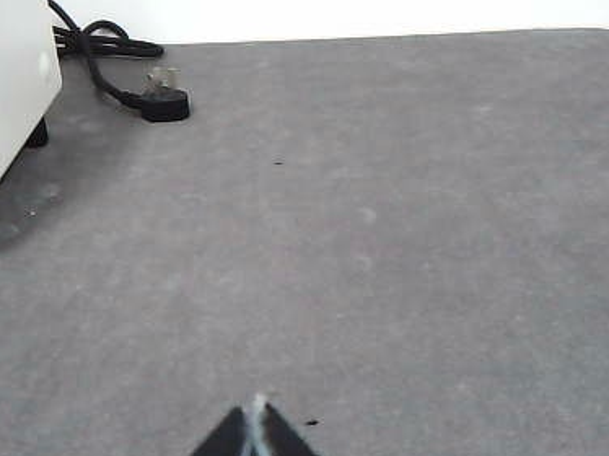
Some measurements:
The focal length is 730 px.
The distance between the lens and point [346, 149] is 518 mm.
The z-distance from the camera to point [282, 272] is 382 mm.
Point [54, 297] lies at roughly 359 mm from the camera.
